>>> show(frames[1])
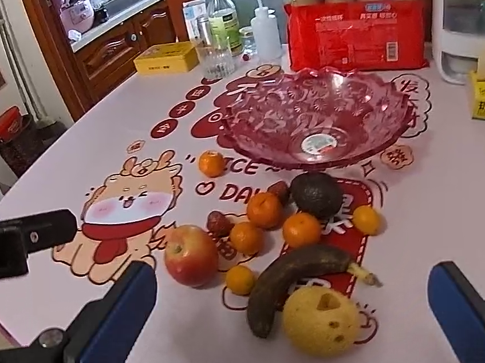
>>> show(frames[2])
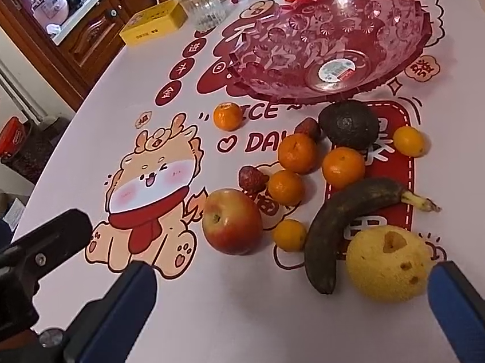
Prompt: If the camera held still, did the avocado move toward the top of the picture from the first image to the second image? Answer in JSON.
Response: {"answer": "yes"}

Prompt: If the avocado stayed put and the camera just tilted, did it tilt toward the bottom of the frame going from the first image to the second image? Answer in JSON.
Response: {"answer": "yes"}

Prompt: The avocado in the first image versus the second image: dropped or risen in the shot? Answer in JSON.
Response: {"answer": "dropped"}

